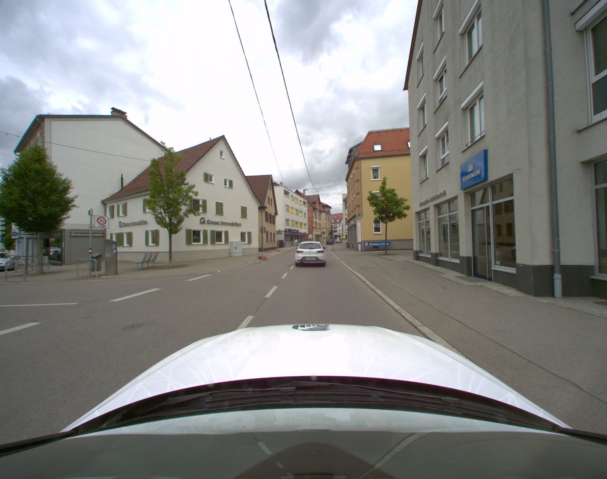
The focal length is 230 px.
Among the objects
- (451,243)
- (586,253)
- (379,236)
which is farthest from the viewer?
(379,236)

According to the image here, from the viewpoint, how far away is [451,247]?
31.8ft

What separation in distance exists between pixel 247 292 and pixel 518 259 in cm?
717

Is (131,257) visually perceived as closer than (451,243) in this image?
No

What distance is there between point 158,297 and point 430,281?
8228mm

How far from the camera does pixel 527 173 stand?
17.6 feet

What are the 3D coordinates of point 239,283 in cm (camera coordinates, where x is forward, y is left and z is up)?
(817, 246, -160)

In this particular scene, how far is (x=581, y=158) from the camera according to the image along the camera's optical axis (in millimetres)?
5120

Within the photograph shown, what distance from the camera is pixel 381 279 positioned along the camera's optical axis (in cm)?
802

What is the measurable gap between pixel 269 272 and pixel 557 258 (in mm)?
9398

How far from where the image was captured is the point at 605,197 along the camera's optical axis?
5.09 metres

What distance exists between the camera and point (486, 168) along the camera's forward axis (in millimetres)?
6825

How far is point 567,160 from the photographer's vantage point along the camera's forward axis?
206 inches

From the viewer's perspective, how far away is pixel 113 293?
23.2ft

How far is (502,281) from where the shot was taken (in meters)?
6.47

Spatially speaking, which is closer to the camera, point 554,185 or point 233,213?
point 554,185

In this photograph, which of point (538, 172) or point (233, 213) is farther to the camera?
point (233, 213)

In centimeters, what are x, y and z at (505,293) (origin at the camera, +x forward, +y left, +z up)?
(563, -489, -135)

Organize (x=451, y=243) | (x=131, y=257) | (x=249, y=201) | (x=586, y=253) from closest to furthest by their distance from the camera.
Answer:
(x=586, y=253), (x=451, y=243), (x=131, y=257), (x=249, y=201)

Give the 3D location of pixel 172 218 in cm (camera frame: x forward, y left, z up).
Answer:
(1376, 821, 120)

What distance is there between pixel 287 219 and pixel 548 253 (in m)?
46.2

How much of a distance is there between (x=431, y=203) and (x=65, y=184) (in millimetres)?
20451

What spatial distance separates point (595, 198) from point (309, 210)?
224 ft
